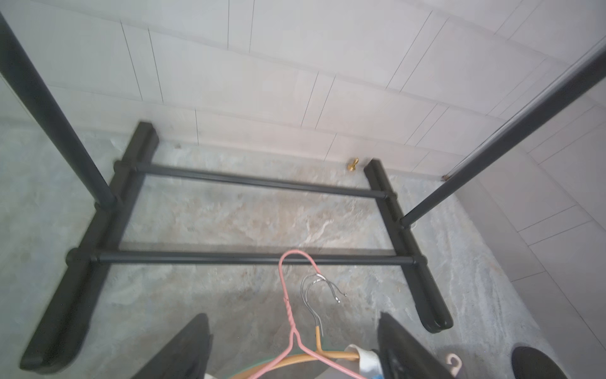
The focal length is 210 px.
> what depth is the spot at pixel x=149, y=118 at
approximately 44.2 cm
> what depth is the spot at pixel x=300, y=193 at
approximately 46.4 cm
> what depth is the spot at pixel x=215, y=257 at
approximately 32.3 cm
